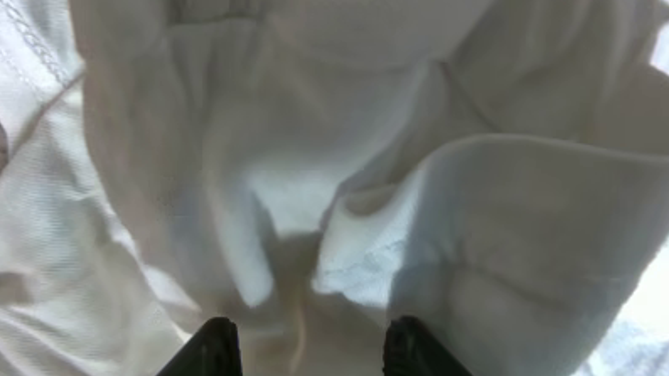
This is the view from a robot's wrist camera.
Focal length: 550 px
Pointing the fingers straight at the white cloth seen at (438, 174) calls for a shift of 0.020 meters right and 0.032 meters up.
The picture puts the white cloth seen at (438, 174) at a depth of 0.084 meters.
